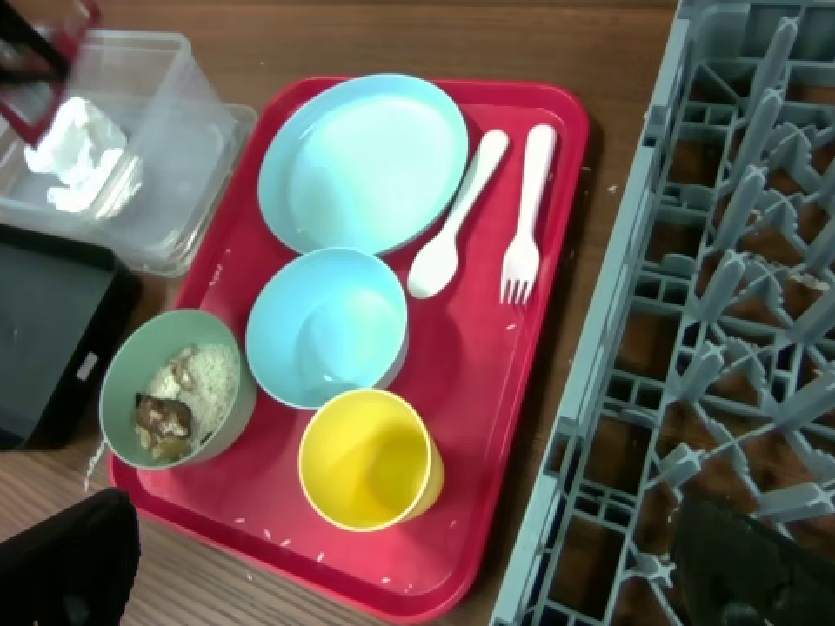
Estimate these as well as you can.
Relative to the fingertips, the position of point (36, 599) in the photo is lower.
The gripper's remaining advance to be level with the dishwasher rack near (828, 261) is 250 mm.
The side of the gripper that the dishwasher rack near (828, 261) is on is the right.
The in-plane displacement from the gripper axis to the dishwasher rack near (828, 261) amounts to 255 mm to the right and 42 mm down.
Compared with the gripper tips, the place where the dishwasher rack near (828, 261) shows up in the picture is higher.
